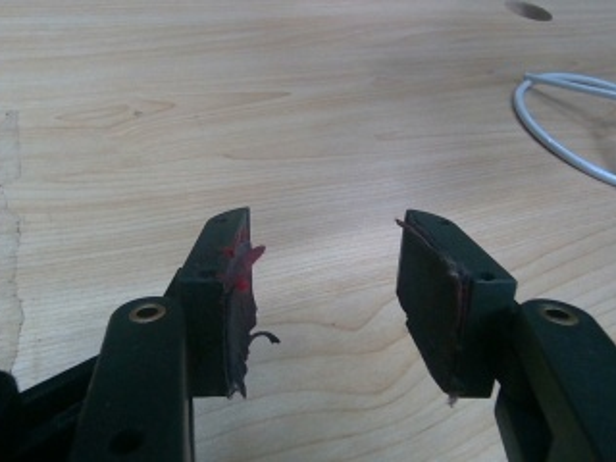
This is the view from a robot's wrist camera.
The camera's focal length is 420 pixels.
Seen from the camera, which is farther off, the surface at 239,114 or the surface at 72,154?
The surface at 239,114, I'd say.
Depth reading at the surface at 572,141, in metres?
0.282 meters, roughly.
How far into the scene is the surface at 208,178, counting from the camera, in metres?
I'd say 0.203 meters.
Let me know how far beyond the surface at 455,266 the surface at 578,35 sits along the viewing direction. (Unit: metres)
Just about 0.339 meters.
